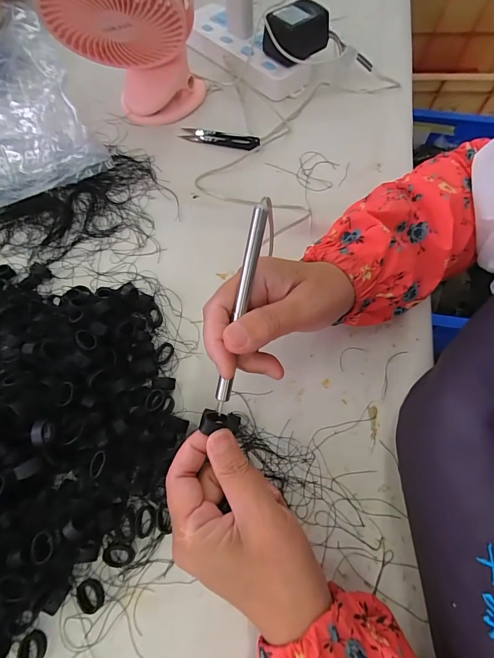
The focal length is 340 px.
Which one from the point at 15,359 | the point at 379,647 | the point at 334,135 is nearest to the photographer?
the point at 379,647

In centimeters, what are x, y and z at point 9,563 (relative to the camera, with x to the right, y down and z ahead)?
(-16.0, 15.9, 23.3)

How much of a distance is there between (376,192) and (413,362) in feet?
0.514

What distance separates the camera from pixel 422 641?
23.4 cm

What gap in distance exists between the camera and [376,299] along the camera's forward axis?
10.89 inches

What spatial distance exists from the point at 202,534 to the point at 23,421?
16.9 cm

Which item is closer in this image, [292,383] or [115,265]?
[292,383]

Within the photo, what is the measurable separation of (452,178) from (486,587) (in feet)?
0.958

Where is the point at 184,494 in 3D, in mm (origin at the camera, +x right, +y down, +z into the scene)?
(-38, 100, 207)

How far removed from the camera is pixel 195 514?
20.1 cm

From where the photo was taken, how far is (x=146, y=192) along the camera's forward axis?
14.87 inches

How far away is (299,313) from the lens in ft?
0.702

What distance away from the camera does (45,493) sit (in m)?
0.260

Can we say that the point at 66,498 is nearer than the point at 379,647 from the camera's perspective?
No

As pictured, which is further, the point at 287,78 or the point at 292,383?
the point at 287,78

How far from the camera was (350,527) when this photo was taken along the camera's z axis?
0.877ft

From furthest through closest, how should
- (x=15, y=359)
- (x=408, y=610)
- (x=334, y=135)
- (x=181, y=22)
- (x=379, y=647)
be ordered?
(x=334, y=135) > (x=181, y=22) > (x=15, y=359) > (x=408, y=610) > (x=379, y=647)

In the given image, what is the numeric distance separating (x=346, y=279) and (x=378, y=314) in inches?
2.35

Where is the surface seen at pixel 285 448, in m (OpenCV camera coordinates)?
(0.032, 0.100, 0.289)

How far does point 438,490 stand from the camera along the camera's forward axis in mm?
219

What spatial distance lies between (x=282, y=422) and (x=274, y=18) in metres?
0.462

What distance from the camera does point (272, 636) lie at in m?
0.184

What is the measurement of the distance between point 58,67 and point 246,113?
24.5 cm
